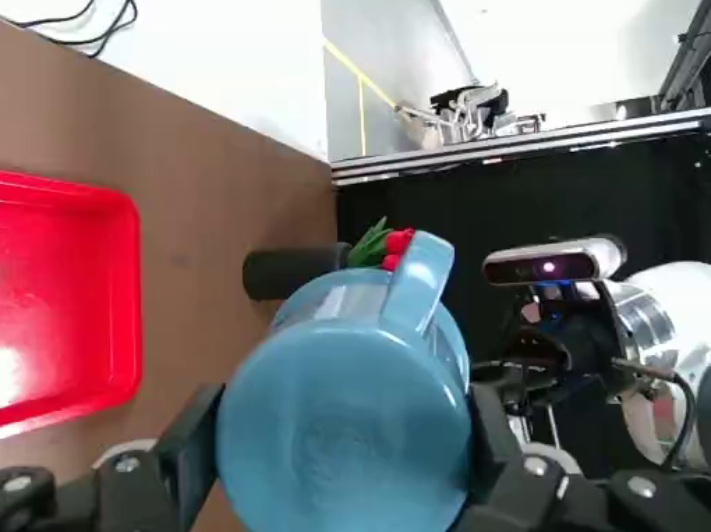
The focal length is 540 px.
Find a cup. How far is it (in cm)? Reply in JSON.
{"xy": [345, 422], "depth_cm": 13.1}
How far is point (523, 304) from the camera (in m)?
0.412
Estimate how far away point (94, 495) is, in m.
0.097
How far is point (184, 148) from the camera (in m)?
0.855
